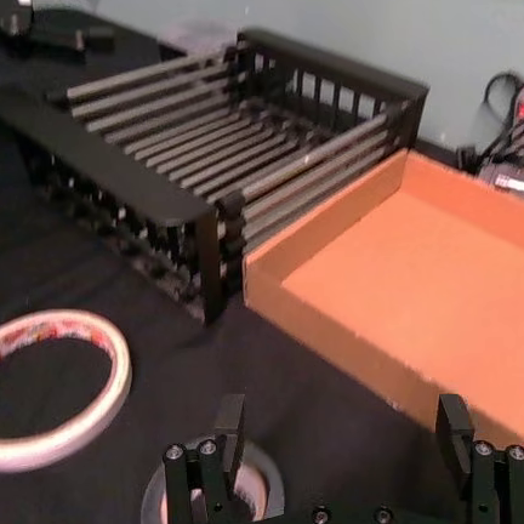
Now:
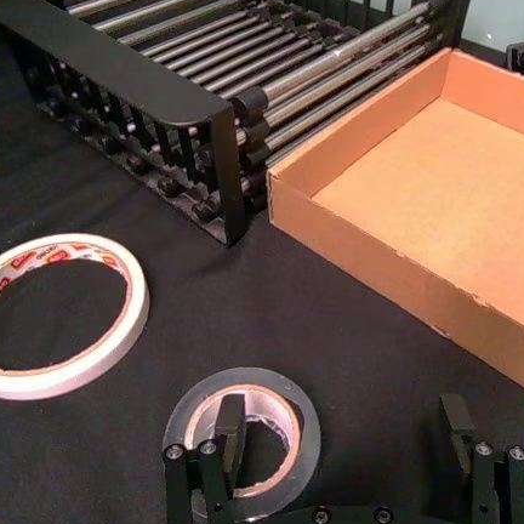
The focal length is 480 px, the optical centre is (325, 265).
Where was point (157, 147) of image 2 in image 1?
[144, 232]
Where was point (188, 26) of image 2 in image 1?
[176, 121]
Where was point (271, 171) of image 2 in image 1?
[246, 260]
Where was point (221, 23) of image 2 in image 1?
[206, 120]
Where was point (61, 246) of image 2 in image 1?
[51, 323]
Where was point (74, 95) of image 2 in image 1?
[71, 183]
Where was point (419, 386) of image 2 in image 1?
[374, 454]
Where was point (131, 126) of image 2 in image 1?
[122, 213]
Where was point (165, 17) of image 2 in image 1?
[156, 115]
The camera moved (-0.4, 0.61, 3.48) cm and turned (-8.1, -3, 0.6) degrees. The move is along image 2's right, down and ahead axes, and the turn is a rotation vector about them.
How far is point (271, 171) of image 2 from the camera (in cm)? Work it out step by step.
Same point in image 1: (246, 260)
Lens distortion: small
Without the rotation = (246, 260) rotated by (8.1, 3, -0.6) degrees = (271, 193)
Parallax in y = 193 − 171 = 22 px
Pixels from centre = 193 − 265 = -72 px
Depth = (focal length × move down − pixels from centre × move ahead) / parallax = (480 × 0.61 − (-72) × 3.48) / 22 = (292.8 − (-250.56)) / 22 = 543.36 / 22 = 24.7 cm
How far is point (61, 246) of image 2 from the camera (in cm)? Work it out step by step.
Same point in image 1: (51, 323)
Lens distortion: small
Without the rotation = (51, 323) rotated by (8.1, 3, -0.6) degrees = (85, 257)
Parallax in x = 85 − 61 = 24 px
Pixels from centre = 85 − 325 = -240 px
Depth = (focal length × move right − pixels from centre × move ahead) / parallax = (480 × (-0.4) − (-240) × 3.48) / 24 = (-192 − (-835.2)) / 24 = 643.2 / 24 = 26.8 cm
